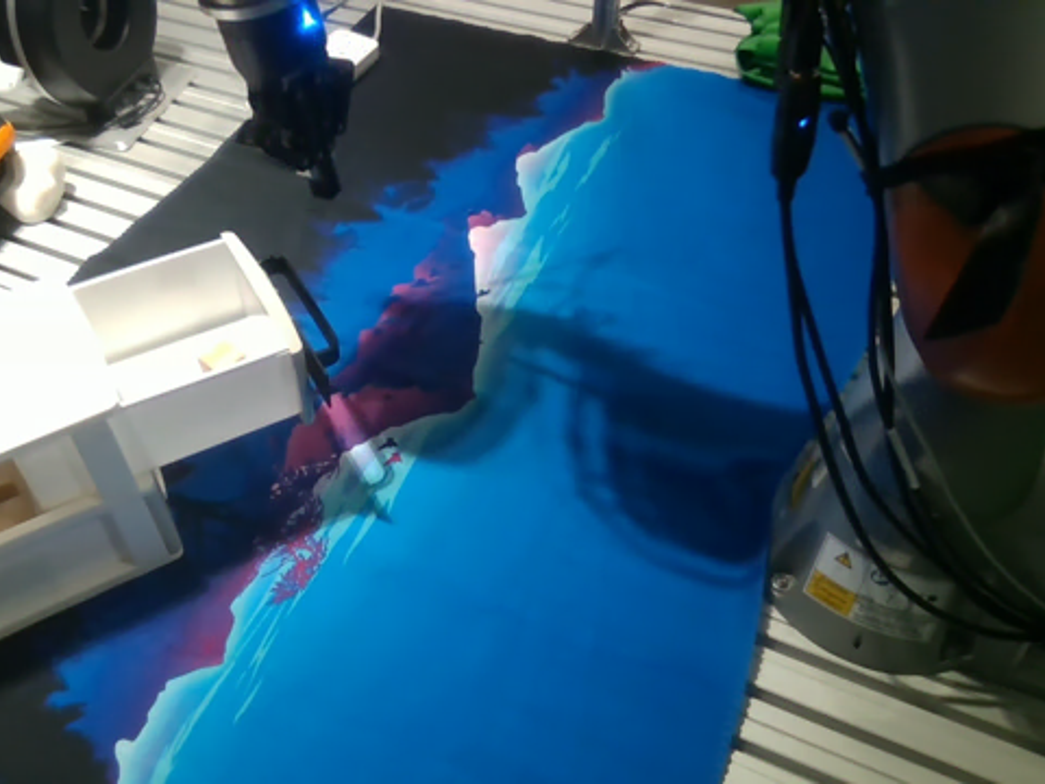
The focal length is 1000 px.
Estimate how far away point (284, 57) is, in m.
0.718
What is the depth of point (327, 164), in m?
0.821
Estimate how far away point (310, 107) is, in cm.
77.9
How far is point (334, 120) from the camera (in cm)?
81.3
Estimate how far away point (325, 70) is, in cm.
78.2
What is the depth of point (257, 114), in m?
0.745
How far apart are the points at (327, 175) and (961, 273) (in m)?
0.495
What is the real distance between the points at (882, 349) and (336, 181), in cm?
44.2
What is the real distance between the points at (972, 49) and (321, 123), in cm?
48.2
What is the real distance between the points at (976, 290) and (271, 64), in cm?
48.7
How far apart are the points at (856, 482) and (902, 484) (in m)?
0.033
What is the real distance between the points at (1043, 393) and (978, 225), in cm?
9.1
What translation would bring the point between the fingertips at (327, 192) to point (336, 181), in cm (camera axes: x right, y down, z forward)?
0.9, -0.7, -1.1
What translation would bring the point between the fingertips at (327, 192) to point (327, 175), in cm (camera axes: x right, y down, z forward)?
0.3, -1.0, -2.3
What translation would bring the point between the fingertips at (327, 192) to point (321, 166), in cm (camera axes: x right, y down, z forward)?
-0.1, -1.5, -3.3
